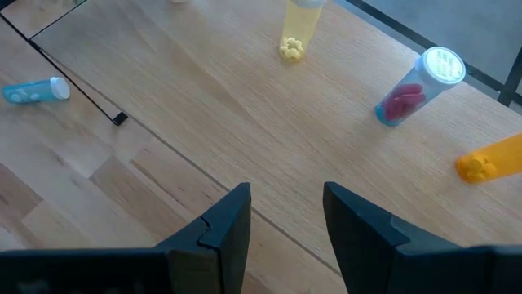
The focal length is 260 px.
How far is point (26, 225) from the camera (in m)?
0.28
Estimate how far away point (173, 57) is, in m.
0.21
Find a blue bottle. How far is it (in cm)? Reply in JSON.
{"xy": [416, 86], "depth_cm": 16.3}
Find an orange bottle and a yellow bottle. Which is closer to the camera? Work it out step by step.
Orange bottle: at (489, 159), depth ≈ 17.6 cm
Yellow bottle: at (291, 33), depth ≈ 19.7 cm
Depths: 17.6 < 19.7
Closer: orange bottle
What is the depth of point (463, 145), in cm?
20.5
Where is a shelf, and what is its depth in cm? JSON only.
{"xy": [244, 106], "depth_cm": 19.9}
